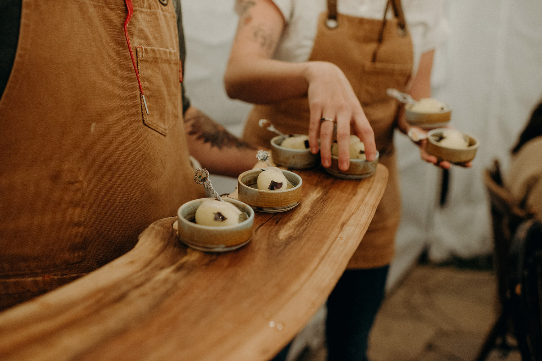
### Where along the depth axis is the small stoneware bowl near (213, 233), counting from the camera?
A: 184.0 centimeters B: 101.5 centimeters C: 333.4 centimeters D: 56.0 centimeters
D

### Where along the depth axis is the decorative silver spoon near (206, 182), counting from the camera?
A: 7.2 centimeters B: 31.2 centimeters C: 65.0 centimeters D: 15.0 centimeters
C

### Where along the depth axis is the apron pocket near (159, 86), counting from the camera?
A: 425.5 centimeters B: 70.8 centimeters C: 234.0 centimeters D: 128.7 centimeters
B

